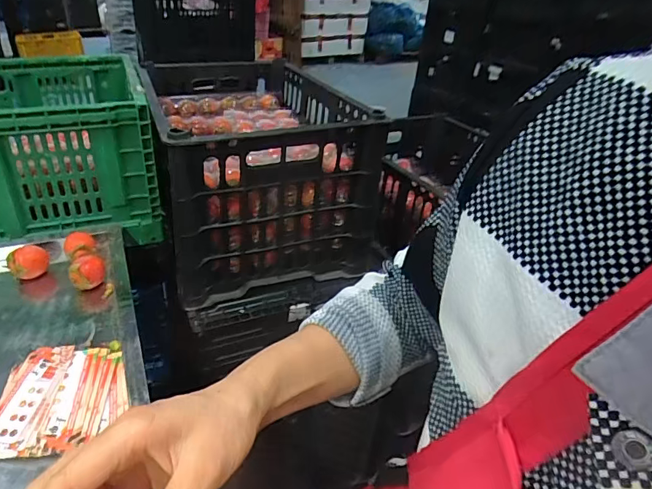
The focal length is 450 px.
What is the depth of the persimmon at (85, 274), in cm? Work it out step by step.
Endpoints: (68, 272), (106, 272)
Physical span ~ 4.7 cm
Span in pixels = 106 - 68 = 38 px
Distance = focal length * physical span / span in pixels = 450 * 4.7 / 38 = 55.7 cm
